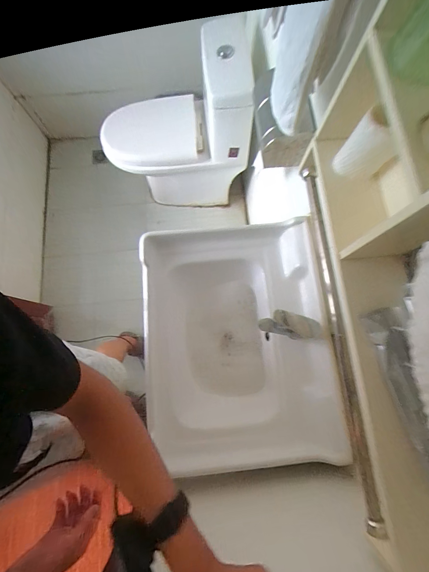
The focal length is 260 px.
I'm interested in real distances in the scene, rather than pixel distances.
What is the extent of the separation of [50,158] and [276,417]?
184.3cm

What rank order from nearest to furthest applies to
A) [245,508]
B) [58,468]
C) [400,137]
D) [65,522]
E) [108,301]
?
[400,137] → [65,522] → [245,508] → [58,468] → [108,301]

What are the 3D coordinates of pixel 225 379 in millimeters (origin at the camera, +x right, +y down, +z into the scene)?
(30, 264, 723)

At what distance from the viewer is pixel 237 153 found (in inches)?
44.91

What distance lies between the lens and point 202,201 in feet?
4.92

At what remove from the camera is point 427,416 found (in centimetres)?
23.2

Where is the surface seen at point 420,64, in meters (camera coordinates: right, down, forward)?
(0.220, -0.236, 0.273)

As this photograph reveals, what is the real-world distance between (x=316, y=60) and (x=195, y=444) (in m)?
0.80

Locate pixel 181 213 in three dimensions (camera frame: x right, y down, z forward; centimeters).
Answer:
(-19.3, -42.9, 151.0)

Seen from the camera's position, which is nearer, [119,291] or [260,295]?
[260,295]

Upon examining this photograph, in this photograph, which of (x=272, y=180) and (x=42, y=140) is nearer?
(x=272, y=180)

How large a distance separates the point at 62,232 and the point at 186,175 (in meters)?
0.90

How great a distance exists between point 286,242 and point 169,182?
2.782 ft

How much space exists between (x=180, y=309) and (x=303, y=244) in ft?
1.30

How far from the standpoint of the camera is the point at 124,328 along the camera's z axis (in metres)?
1.63

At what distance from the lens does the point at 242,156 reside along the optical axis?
1167mm

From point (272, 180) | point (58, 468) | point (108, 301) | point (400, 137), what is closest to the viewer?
point (400, 137)

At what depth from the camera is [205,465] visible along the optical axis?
0.58 m

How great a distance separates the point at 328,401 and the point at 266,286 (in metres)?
0.33

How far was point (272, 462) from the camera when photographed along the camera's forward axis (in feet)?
1.90

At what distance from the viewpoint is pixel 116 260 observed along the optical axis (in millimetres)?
1535

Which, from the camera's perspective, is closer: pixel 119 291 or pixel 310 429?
pixel 310 429

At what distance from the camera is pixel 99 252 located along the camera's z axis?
1.56 meters
